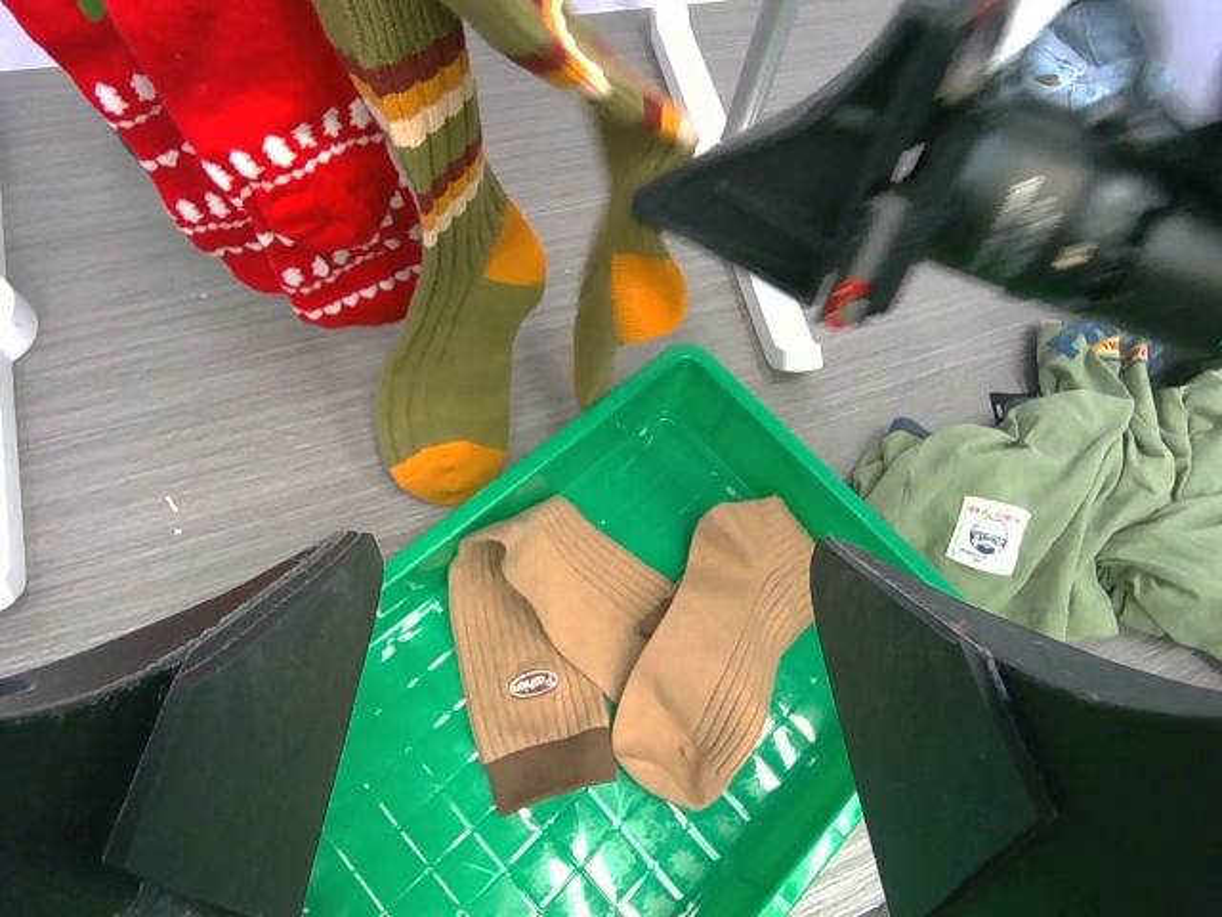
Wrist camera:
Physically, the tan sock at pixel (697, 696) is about 0.18 meters in length.
